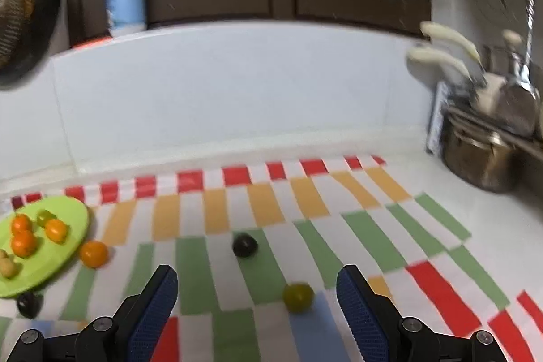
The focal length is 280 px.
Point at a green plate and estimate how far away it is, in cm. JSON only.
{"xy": [74, 212], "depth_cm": 34.3}
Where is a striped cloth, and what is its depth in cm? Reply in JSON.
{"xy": [235, 355], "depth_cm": 19.5}
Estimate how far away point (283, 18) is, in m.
0.415
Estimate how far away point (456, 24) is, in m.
0.404
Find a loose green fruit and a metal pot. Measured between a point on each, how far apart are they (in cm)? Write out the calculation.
Loose green fruit: at (299, 297), depth ≈ 22.3 cm
Metal pot: at (476, 159), depth ≈ 38.7 cm
Gap across the image ≈ 39.7 cm
Depth gap = 38.7 − 22.3 = 16.4 cm
Total distance = √(gap across the image² + depth gap²) = √(39.7² + 16.4²) = 43.0 cm
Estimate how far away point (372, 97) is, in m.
0.461
